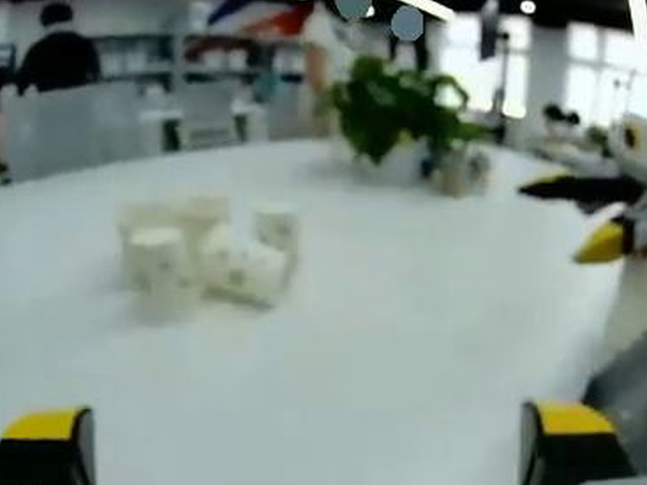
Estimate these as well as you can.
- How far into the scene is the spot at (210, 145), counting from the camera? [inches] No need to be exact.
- It's about 115 inches away.
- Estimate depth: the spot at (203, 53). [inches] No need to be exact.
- The spot at (203, 53) sits about 191 inches away.
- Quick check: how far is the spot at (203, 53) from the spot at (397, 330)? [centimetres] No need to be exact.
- About 564 centimetres, straight-line.
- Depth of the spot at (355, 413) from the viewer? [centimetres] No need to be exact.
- Looks like 26 centimetres.
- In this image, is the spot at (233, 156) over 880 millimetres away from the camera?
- Yes
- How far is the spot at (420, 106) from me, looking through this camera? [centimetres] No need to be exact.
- 77 centimetres, roughly.
